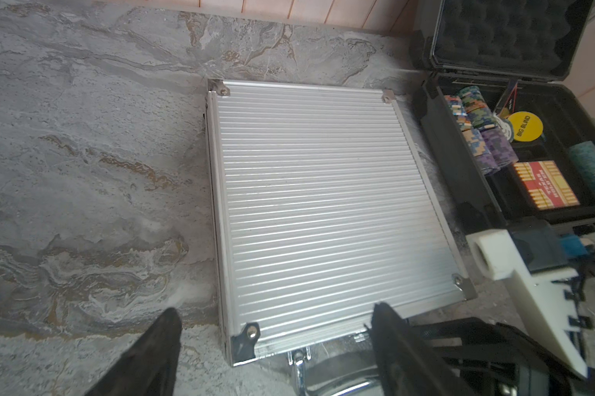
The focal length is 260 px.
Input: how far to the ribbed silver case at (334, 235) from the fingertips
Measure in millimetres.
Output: 113 millimetres
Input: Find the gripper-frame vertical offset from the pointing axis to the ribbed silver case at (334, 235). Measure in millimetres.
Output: 45 millimetres down
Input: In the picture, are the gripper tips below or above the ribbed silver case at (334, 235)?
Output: below
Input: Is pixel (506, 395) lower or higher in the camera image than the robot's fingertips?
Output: lower
